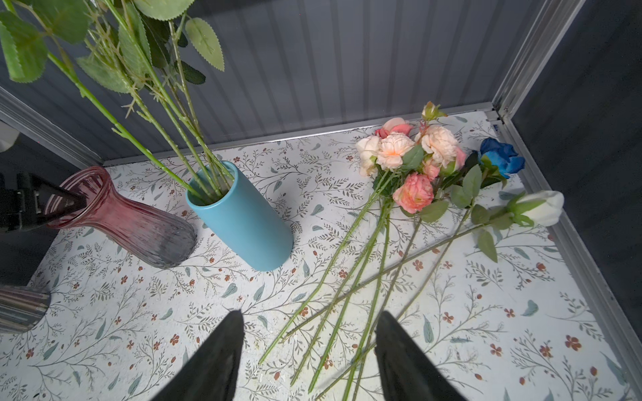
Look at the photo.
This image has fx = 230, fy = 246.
### Distance from the jaw tips to the blue vase along the approach axis, in millimetres? Format: JSON
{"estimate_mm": 188}

### Sideways adjustment for the blue vase, in millimetres? Format: JSON Count right as positive.
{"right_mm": -90}

